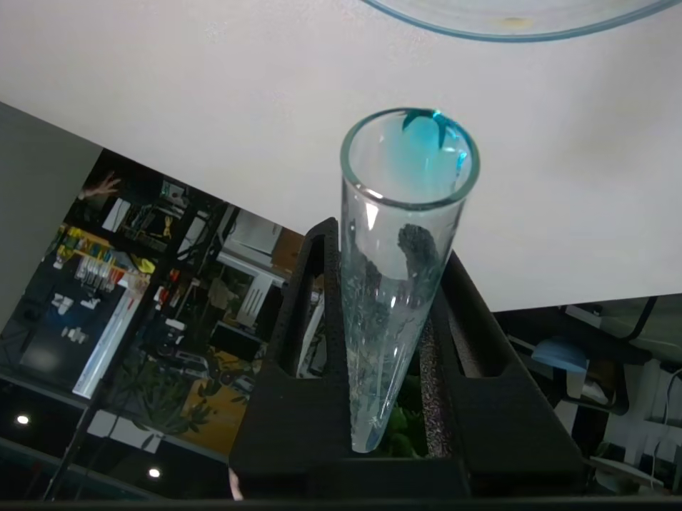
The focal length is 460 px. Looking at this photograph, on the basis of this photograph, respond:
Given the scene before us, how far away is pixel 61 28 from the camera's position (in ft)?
0.848

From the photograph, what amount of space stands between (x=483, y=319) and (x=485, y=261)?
0.241 meters

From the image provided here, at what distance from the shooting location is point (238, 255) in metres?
2.917

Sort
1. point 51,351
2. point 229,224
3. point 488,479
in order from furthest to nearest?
1. point 51,351
2. point 229,224
3. point 488,479

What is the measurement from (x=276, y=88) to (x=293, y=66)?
0.086 feet

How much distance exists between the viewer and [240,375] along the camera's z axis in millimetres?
2877

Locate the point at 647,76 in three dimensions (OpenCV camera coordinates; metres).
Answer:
(0.089, -0.052, 0.133)

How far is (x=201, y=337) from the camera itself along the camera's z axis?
9.250ft

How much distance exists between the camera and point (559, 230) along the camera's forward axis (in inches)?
9.36

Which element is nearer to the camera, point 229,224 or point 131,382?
point 229,224

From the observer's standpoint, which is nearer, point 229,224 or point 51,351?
point 229,224

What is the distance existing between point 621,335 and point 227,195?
232.8cm

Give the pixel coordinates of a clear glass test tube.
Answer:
(395,284)

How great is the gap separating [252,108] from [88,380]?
4.225 m

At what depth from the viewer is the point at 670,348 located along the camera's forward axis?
2.458 m

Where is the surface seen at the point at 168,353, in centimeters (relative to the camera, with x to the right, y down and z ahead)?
(-101.1, 57.4, 268.5)

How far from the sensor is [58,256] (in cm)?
225.7

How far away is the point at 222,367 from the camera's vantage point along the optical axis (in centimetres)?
284.5
